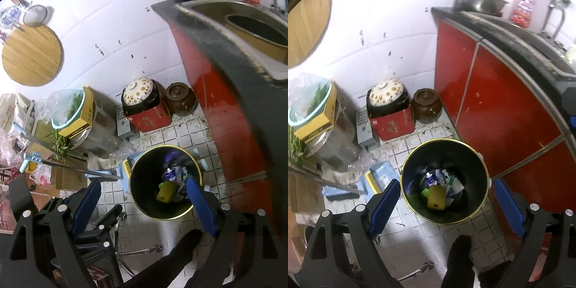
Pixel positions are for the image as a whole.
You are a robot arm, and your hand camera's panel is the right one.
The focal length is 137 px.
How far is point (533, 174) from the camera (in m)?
0.357
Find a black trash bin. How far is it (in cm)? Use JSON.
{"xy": [468, 159], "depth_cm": 45.4}
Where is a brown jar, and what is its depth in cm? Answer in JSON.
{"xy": [426, 107], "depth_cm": 84.3}
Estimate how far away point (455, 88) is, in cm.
66.7
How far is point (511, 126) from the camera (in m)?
0.392
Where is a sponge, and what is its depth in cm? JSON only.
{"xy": [437, 197], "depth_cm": 48.9}
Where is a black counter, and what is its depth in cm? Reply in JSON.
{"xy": [543, 68], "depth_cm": 20.4}
